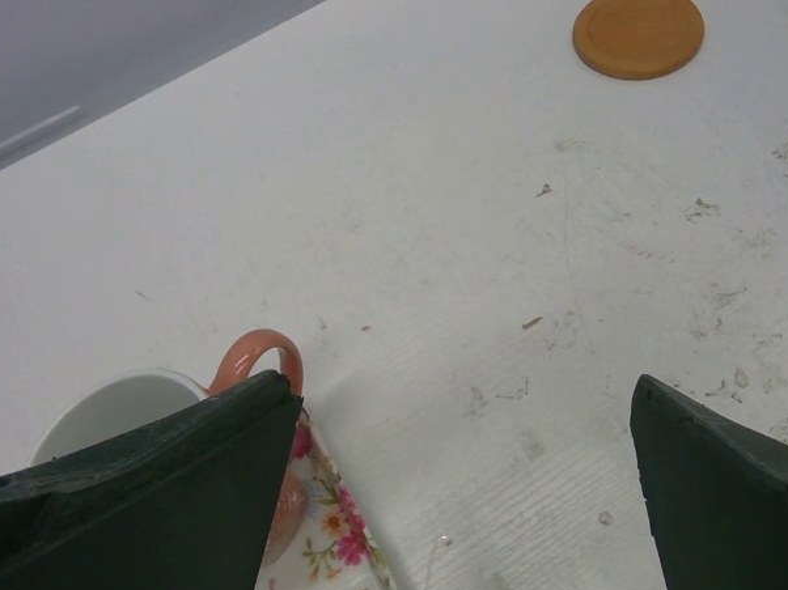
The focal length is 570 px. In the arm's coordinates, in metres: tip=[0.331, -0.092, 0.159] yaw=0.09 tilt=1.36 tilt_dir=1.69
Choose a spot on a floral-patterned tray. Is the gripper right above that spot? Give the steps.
Floral-patterned tray: at (327, 585)
Where the gripper would land: (512, 490)
Offset right in the picture ≈ -0.091 m
Offset up in the picture ≈ -0.044 m
Picture right, in the arm's axes = (cos(yaw), sin(yaw)) = (cos(0.09), sin(0.09)) = (0.996, 0.090)
Picture up, in the arm's axes = (-sin(yaw), cos(yaw)) = (-0.090, 0.996)
Move = offset right * picture right + offset up * picture up = -0.091 * (0.996, 0.090) + (-0.044) * (-0.090, 0.996) = (-0.087, -0.052) m
New position = tip + move = (0.331, -0.092) + (-0.087, -0.052) = (0.244, -0.144) m
Length of the move = sqrt((-0.087)^2 + (-0.052)^2) = 0.101 m
Lined up (within 0.02 m)? 0.101 >= 0.02, so no
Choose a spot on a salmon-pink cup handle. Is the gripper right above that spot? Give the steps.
Salmon-pink cup handle: at (258, 340)
Where the gripper would land: (512, 490)
Offset right in the picture ≈ -0.104 m
Offset up in the picture ≈ 0.052 m
Picture right, in the arm's axes = (cos(yaw), sin(yaw)) = (cos(0.09), sin(0.09)) = (0.996, 0.090)
Picture up, in the arm's axes = (-sin(yaw), cos(yaw)) = (-0.090, 0.996)
Move = offset right * picture right + offset up * picture up = -0.104 * (0.996, 0.090) + 0.052 * (-0.090, 0.996) = (-0.108, 0.042) m
New position = tip + move = (0.331, -0.092) + (-0.108, 0.042) = (0.223, -0.050) m
Length of the move = sqrt((-0.108)^2 + 0.042^2) = 0.116 m
Lined up (within 0.02 m)? 0.116 >= 0.02, so no
